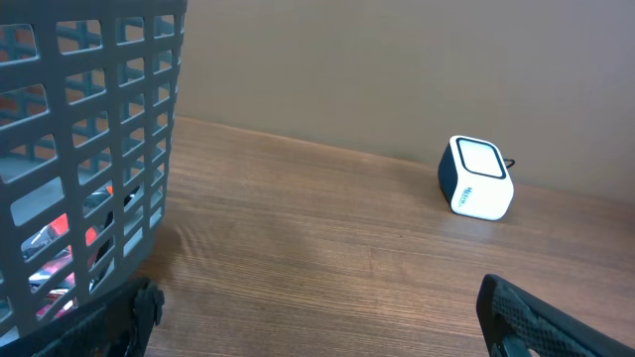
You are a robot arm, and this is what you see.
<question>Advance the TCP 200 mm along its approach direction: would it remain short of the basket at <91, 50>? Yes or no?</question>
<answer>No</answer>
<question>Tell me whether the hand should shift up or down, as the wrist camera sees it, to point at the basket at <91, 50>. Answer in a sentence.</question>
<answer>Aiming the end effector at the basket at <91, 50> requires, in the camera image, a move up.</answer>
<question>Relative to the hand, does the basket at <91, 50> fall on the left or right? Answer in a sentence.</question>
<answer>Measured against the claw, the basket at <91, 50> lies left.</answer>
